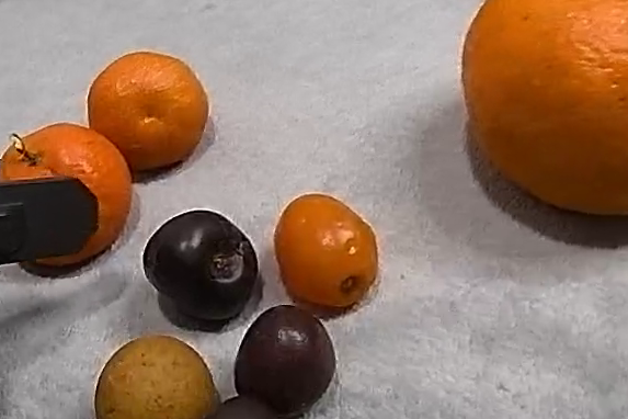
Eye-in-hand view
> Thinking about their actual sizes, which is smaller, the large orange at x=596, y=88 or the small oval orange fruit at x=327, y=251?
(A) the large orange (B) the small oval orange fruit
B
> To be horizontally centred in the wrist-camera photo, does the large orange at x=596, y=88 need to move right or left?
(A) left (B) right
A
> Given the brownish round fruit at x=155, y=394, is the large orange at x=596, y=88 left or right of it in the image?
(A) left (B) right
B
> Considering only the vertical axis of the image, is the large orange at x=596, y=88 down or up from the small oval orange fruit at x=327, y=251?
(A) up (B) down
A
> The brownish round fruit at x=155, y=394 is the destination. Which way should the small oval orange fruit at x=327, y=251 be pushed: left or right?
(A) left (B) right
A
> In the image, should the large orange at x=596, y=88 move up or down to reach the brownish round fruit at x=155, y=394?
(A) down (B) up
A
